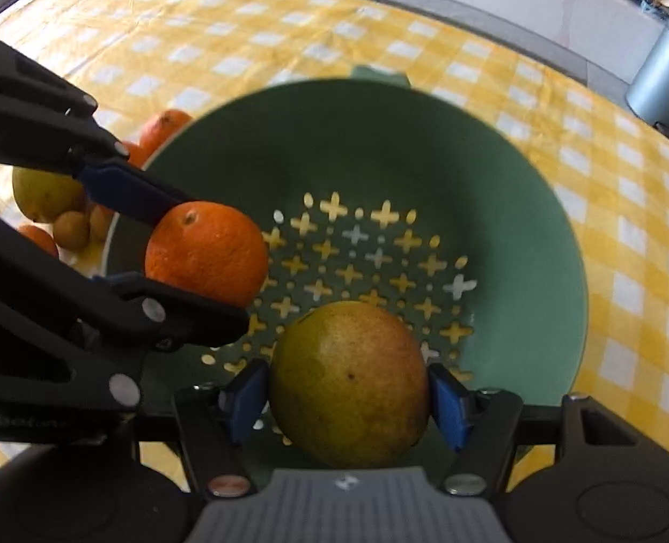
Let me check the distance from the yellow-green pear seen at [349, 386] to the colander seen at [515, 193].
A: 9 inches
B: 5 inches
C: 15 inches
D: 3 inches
B
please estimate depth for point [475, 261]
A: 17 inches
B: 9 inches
B
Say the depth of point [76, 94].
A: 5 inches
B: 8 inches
A
